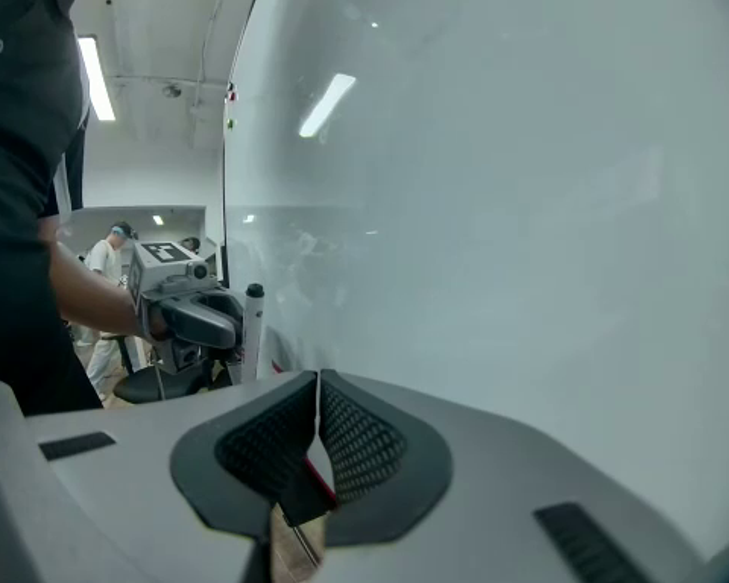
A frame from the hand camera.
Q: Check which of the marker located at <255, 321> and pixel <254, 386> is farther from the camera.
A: the marker located at <255, 321>
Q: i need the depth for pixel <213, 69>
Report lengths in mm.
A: 1264 mm
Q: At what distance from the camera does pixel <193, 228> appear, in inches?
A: 123.5 in
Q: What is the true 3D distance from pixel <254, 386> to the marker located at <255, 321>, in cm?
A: 8.4 cm
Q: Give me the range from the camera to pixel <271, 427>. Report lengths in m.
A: 0.076 m
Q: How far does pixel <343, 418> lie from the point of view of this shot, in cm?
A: 8.9 cm
